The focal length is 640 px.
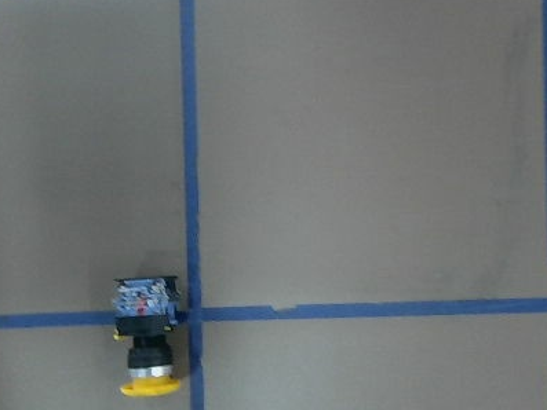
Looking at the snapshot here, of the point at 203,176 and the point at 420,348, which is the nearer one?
the point at 420,348

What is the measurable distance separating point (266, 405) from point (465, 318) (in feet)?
0.481

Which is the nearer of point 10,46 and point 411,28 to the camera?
point 411,28

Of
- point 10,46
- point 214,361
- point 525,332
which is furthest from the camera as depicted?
point 10,46

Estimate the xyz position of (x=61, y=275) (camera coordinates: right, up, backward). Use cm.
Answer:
(-14.8, -5.0, -46.2)

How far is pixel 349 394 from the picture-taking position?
0.423 metres

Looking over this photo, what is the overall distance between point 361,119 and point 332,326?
14.1 cm

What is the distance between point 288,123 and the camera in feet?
1.427

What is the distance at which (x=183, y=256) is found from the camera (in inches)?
17.57

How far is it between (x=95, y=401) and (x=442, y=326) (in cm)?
24.6

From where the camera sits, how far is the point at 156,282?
421 millimetres

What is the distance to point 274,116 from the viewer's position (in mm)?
437

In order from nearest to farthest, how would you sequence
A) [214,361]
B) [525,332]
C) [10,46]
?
[525,332] < [214,361] < [10,46]

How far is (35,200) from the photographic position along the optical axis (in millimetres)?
467

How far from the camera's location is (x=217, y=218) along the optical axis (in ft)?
1.452

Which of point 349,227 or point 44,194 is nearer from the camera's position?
point 349,227

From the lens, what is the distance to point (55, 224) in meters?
0.464

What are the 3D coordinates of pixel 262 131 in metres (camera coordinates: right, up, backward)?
(-0.007, 0.050, -0.438)

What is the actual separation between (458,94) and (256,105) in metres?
0.134

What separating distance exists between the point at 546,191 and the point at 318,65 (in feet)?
0.563

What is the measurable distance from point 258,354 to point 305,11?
0.766 feet

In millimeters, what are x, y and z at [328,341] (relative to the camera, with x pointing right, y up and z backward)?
(37, -92, -427)

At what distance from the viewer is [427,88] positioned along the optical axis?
1.373ft
